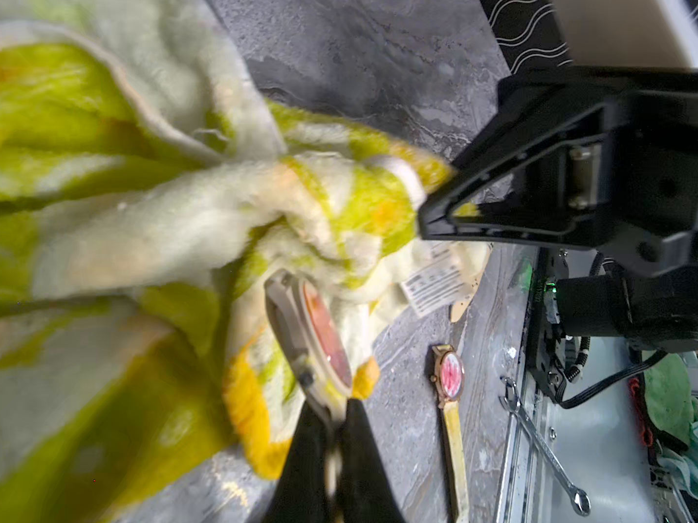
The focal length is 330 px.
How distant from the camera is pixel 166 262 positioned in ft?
0.30

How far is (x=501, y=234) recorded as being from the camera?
151mm

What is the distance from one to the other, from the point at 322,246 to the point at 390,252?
3.3cm

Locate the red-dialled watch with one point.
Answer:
(314, 332)

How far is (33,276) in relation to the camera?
0.08 meters

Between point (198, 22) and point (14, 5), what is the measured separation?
2.03 inches

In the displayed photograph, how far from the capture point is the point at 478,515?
254mm

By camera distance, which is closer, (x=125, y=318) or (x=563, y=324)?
(x=125, y=318)

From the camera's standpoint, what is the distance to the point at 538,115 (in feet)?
0.44

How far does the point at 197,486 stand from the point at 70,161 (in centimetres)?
11.5

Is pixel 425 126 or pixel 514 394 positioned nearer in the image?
pixel 425 126

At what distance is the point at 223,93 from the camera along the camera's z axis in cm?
10.6

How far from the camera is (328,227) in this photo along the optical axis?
0.10m

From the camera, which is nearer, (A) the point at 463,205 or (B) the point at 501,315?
(A) the point at 463,205

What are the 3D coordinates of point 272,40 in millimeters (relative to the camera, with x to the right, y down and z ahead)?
(-45, -121, 181)

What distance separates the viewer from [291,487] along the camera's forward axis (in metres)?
0.07

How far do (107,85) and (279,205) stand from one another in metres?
0.06

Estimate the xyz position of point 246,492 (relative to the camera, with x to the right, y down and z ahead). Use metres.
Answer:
(-0.042, 0.088, 0.142)
